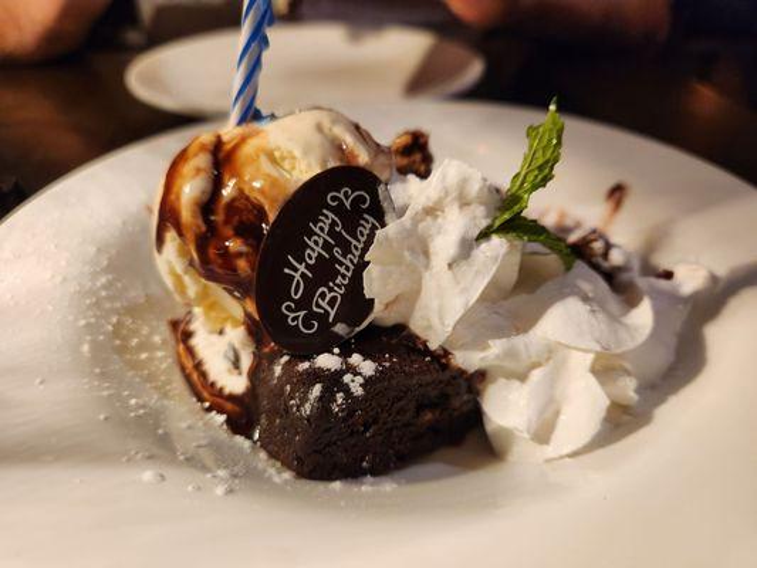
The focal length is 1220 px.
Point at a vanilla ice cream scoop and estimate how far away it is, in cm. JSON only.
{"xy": [243, 200], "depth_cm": 32.2}
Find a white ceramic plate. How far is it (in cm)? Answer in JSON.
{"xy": [304, 67], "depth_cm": 54.8}
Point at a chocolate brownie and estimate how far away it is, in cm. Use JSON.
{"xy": [350, 402], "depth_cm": 30.9}
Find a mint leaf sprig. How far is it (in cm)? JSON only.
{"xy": [530, 185], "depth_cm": 32.2}
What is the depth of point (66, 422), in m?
0.30
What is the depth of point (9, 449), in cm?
28.8
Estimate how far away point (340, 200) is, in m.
0.32
